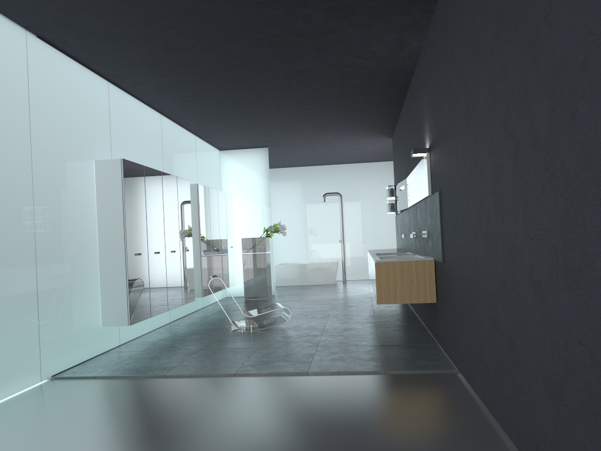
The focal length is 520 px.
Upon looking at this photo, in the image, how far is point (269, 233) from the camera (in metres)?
12.5

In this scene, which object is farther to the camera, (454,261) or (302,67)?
(302,67)

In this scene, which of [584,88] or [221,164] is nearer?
[584,88]

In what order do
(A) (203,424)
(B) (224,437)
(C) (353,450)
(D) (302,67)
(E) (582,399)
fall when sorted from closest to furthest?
(E) (582,399)
(C) (353,450)
(B) (224,437)
(A) (203,424)
(D) (302,67)

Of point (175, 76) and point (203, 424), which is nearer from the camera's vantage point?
point (203, 424)

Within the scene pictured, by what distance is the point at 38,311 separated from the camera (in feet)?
18.3

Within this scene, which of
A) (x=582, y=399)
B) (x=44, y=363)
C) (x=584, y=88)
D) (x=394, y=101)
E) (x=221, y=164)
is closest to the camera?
(x=584, y=88)

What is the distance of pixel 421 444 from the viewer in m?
3.48

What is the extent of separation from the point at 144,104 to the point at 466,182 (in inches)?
241

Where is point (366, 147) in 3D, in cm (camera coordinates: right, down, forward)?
(177, -240, 1394)

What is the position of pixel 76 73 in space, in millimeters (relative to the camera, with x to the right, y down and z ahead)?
(-2835, -2065, 6590)

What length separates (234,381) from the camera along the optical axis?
207 inches

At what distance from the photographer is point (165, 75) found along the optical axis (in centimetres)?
733

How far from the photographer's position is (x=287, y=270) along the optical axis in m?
15.9

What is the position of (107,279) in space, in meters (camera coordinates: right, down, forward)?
(-2.57, 0.56, 6.91)

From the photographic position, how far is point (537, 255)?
274 centimetres

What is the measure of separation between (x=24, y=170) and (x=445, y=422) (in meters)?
4.76

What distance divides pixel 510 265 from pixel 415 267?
3.27 meters

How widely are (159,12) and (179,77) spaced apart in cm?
213

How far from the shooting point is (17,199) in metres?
5.33

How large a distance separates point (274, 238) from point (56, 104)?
11284mm

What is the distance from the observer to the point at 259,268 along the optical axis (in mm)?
12448

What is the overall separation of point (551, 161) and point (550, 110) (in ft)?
0.80
